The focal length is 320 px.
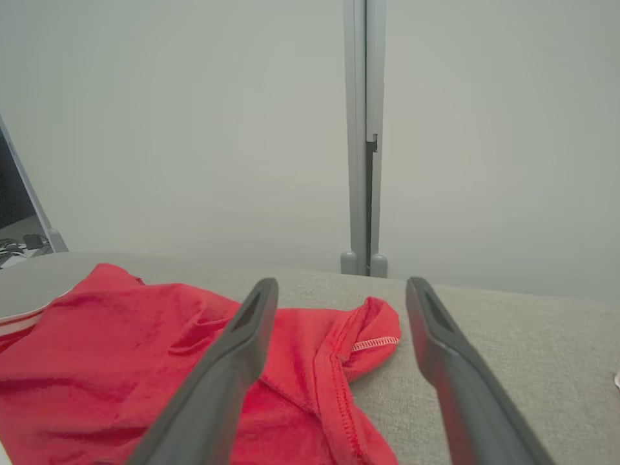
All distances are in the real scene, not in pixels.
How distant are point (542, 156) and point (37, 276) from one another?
0.855 meters

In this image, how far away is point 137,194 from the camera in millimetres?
901

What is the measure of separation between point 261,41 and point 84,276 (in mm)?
515

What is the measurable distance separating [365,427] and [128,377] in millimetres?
184

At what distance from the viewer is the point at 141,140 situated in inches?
32.55

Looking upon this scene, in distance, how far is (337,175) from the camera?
69.5 cm

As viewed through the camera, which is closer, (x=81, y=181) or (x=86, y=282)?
(x=86, y=282)

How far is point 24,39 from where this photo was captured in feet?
2.687

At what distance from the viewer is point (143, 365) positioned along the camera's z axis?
0.251 metres

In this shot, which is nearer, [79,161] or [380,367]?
[380,367]

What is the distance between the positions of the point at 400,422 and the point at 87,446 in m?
0.209

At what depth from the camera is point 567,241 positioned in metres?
0.576

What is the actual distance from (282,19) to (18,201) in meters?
2.048

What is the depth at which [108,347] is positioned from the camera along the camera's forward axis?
10.50 inches

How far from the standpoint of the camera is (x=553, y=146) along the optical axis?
0.529 m

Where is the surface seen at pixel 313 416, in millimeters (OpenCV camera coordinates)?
(2, 109, 180)

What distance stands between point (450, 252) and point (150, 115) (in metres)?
0.756

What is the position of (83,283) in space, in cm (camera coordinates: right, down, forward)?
(-21.4, 4.9, 31.2)

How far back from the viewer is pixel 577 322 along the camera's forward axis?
11.93 inches

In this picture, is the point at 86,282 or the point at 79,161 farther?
the point at 79,161

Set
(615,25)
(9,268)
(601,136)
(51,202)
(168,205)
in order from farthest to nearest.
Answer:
(51,202) → (168,205) → (9,268) → (601,136) → (615,25)

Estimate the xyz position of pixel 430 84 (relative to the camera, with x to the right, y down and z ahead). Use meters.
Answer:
(0.213, -0.262, 0.567)

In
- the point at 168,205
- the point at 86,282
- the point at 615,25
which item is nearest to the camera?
the point at 86,282
